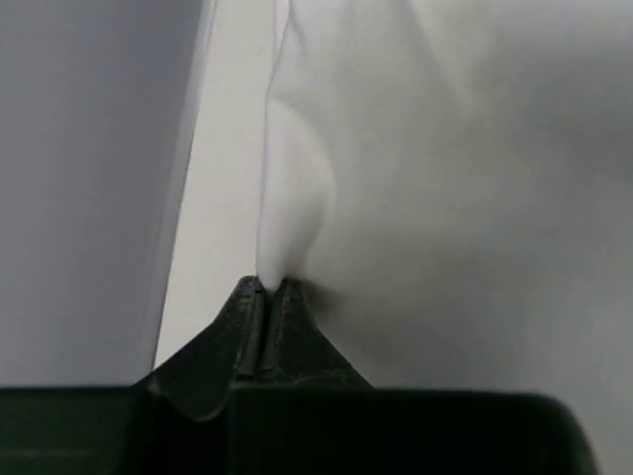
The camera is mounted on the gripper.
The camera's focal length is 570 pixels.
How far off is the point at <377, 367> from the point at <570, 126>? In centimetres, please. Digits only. 8.5
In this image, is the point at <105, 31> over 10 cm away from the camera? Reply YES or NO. YES
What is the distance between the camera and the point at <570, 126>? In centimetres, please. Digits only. 15.2
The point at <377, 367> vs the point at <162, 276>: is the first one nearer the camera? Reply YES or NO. YES
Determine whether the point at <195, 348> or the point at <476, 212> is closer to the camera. point at <195, 348>
